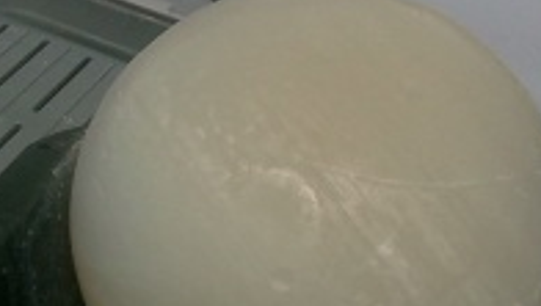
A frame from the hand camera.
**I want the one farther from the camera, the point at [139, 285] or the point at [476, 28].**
the point at [476, 28]

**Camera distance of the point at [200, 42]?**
about 7.1 cm

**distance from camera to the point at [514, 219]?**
about 6.4 cm

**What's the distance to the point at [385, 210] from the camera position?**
about 6.1 cm

